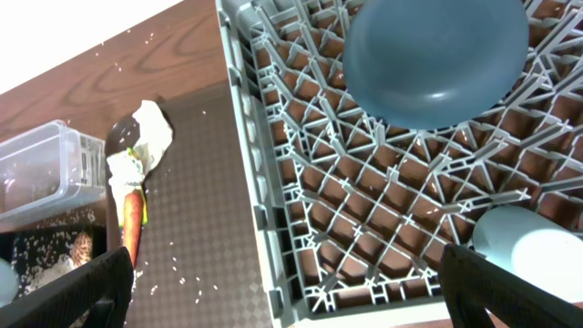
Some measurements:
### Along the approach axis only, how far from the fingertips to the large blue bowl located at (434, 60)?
0.248 m.

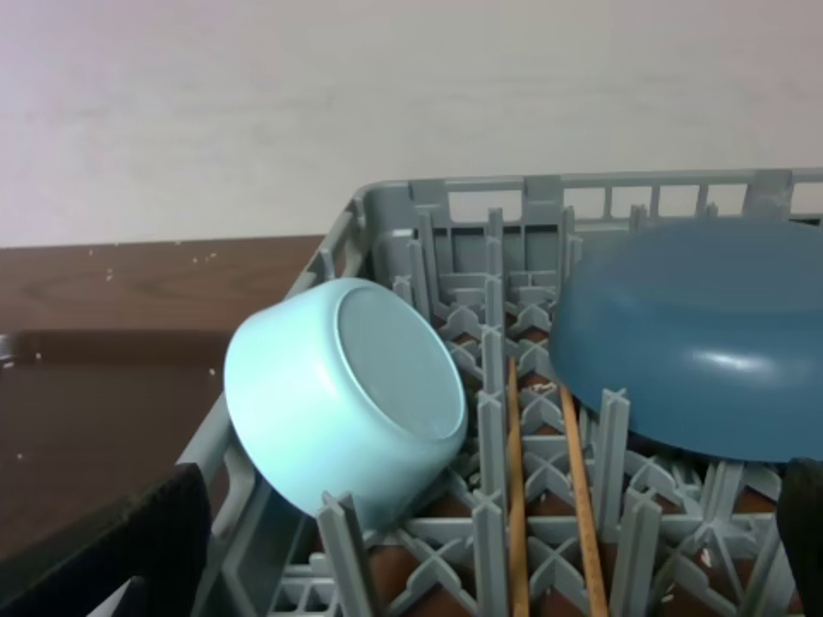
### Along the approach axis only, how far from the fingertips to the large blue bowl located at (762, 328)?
0.140 m.

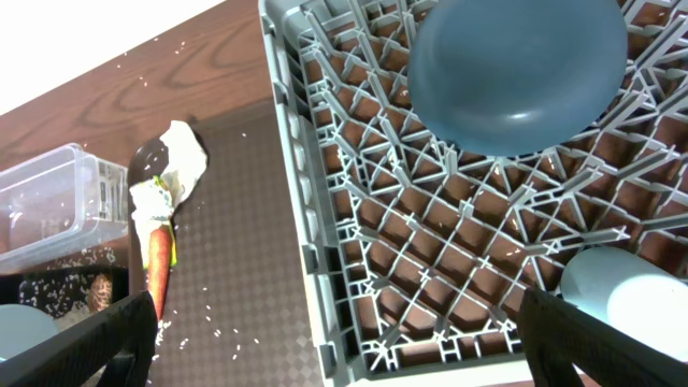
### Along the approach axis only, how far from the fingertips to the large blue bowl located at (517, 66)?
0.251 m.

